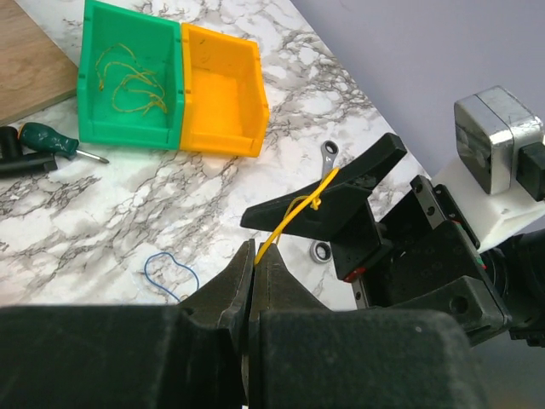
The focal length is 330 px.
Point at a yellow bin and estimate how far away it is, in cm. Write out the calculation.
Location: (226, 111)
Endpoints: (224, 153), (225, 35)
Span in the image = √((225 − 224)² + (153 − 35)²) = 118 px
Actual span ≈ 18.3 cm
Distance = focal length × actual span / span in the image = 330 × 18.3 / 118 = 51.2 cm
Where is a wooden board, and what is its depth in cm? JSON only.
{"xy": [38, 76], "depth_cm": 43.0}
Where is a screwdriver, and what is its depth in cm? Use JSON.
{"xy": [38, 136], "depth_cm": 38.7}
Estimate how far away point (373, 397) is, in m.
0.028
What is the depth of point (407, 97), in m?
0.688
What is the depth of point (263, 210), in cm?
24.3
